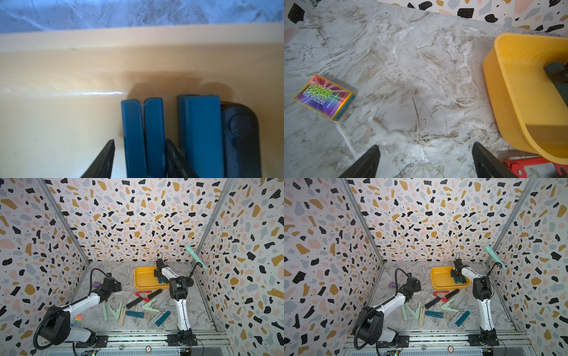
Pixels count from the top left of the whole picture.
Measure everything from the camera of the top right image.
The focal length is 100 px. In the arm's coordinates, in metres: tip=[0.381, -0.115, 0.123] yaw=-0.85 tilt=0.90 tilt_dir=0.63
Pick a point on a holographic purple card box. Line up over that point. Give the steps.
Holographic purple card box: pixel (322, 97)
Where the gripper would land: (417, 145)
Gap right in the picture ≈ -0.191 m
Gap up in the picture ≈ 0.080 m
Picture right, in the arm's axes = (cos(yaw), sin(yaw)) = (cos(-0.85), sin(-0.85)) = (0.660, -0.751)
Picture up, in the arm's axes = (-sin(yaw), cos(yaw)) = (0.751, 0.660)
Move = gap right × picture right + gap up × picture up = -0.191 × (0.660, -0.751) + 0.080 × (0.751, 0.660) = (-0.066, 0.196) m
Target = tip + move = (0.381, -0.115) + (-0.066, 0.196) = (0.315, 0.081) m
Length of the move = √((-0.066)² + 0.196²) = 0.207 m
Lined up before the move (within 0.02 m)? 0.207 ≥ 0.02, so no
